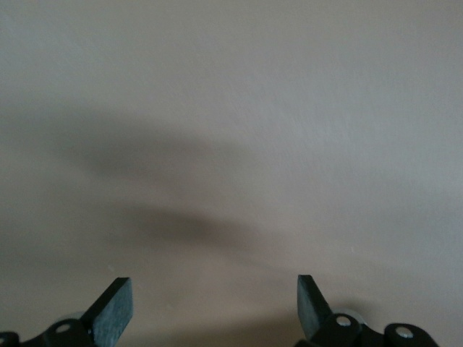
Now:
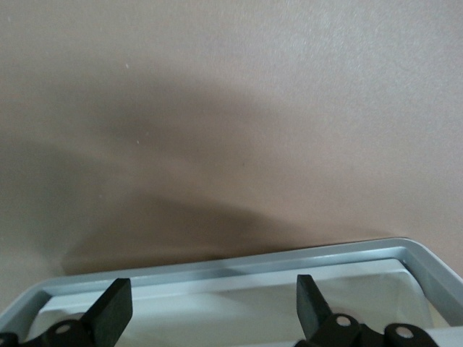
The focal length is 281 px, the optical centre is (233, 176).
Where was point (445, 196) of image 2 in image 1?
out of view
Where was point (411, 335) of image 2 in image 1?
on the gripper
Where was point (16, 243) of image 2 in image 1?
out of view
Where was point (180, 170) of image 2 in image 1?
out of view
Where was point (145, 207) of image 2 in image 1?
out of view
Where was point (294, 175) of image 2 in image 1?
out of view
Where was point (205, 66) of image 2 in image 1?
out of view
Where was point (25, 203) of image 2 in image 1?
out of view
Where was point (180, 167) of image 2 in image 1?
out of view
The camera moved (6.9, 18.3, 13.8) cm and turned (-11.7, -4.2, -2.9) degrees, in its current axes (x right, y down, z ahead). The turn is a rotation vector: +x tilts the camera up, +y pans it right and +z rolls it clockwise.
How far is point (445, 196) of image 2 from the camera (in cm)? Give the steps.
Same point in image 1: out of view, so can't triangulate
Depth ≈ 18.5 cm
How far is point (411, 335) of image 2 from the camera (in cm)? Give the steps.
Same point in image 1: it moves with the camera, so can't triangulate
Depth ≈ 9.2 cm
